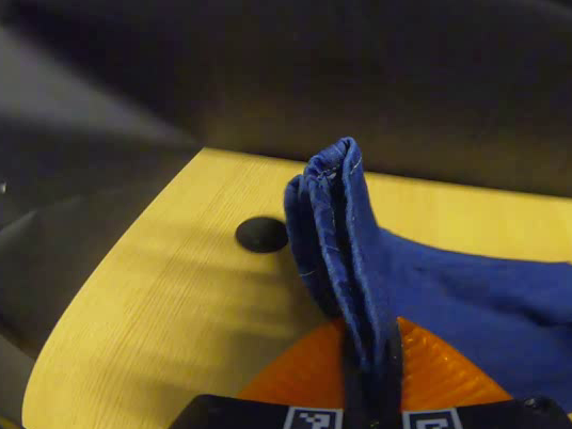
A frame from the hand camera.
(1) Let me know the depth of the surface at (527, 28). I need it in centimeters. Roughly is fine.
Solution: 17 cm
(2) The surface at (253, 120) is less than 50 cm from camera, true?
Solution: yes
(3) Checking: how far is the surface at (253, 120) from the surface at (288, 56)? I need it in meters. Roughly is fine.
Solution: 0.10 m
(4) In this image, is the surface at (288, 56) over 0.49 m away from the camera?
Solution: no
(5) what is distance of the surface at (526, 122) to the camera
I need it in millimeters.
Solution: 259 mm
